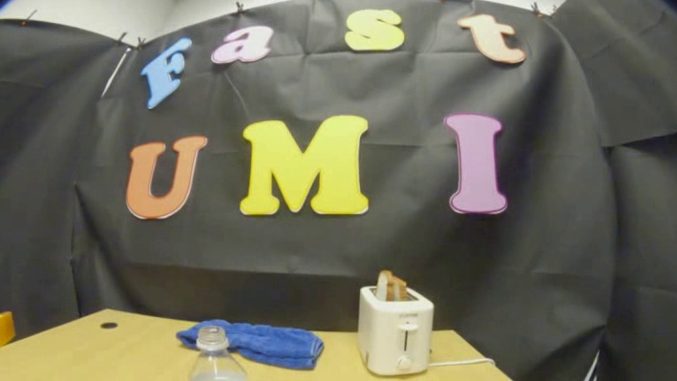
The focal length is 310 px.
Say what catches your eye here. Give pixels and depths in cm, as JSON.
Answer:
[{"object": "bottle", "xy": [216, 374], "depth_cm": 23.1}]

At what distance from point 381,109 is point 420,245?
0.457 meters

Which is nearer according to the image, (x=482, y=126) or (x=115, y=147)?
(x=482, y=126)

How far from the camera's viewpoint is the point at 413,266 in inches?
29.49

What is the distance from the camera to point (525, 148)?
74.0cm

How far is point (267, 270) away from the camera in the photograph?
0.799 m

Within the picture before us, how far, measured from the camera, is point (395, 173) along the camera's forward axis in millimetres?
810

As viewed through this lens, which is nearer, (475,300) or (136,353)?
(136,353)

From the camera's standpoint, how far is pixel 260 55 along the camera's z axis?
1.025m

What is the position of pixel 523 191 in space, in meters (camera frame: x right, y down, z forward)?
(0.490, -0.025, 0.714)

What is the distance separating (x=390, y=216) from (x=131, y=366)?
746mm

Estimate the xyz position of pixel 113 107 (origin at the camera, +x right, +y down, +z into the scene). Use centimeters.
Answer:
(-103.3, -52.8, 110.9)

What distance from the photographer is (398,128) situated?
2.772ft

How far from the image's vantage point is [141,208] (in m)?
0.927

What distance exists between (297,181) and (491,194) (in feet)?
1.715

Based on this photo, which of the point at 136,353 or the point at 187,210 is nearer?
the point at 136,353

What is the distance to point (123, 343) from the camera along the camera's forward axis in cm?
54.5

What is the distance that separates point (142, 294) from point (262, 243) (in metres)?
0.517
